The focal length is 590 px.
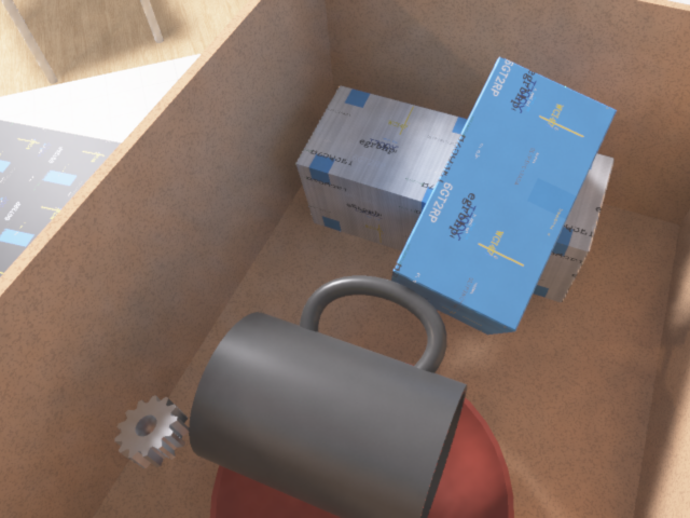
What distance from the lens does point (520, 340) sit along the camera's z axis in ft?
1.296

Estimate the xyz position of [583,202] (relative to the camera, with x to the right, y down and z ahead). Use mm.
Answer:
(148, -35, 358)

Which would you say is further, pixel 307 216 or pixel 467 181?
pixel 307 216

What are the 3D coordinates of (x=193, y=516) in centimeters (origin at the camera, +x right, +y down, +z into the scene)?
(-8.7, 14.8, 34.8)

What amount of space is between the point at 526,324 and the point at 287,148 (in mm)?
212

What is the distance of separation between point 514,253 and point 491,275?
1.7cm

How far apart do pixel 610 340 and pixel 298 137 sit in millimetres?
266

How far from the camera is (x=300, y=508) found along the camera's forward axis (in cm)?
34.2

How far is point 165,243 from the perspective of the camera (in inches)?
13.08

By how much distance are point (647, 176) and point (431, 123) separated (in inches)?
6.46

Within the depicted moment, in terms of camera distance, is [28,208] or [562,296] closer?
[562,296]

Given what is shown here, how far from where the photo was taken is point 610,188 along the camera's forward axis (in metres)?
0.440

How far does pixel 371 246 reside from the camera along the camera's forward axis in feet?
1.464

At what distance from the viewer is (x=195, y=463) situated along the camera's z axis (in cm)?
36.5

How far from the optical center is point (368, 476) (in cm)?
24.9

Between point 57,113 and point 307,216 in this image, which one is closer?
point 307,216

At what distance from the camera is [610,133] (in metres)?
0.402
